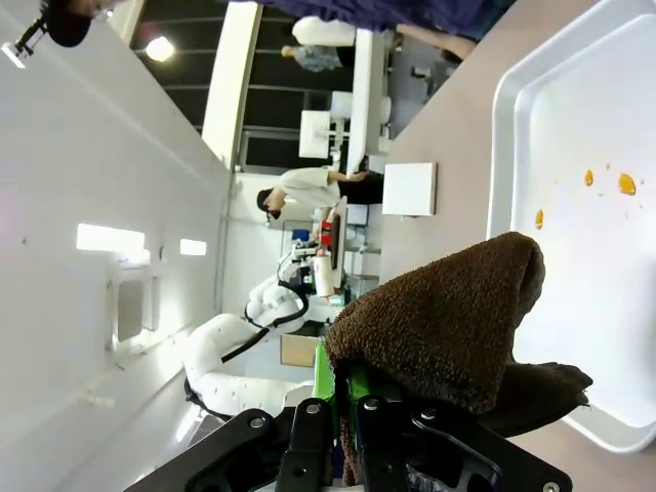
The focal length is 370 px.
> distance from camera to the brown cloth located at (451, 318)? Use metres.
0.119 m
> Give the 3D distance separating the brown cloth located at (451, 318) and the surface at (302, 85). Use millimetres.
5686 mm
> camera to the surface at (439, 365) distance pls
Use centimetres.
11.2 cm
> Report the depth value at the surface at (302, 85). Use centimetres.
520.6 cm
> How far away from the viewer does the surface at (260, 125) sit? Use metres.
5.223 m
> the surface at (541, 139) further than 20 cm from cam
yes
